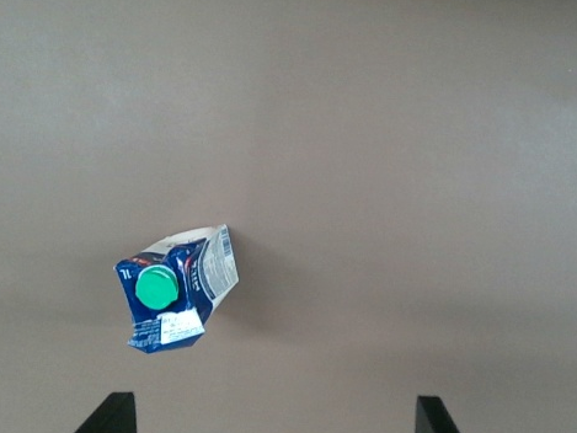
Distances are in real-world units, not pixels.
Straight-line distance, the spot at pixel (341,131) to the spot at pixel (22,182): 37.5 centimetres.
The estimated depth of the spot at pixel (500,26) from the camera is 54.0 centimetres.
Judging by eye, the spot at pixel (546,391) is 57.5 centimetres from the camera.
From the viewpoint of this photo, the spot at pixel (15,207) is 56.9 centimetres away.
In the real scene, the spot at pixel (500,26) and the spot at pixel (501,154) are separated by 14.6 centimetres, point to point.
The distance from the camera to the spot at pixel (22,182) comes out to 56.6 centimetres.
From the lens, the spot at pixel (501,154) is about 55.2 centimetres away.
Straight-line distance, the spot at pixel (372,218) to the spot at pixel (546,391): 31.6 centimetres.
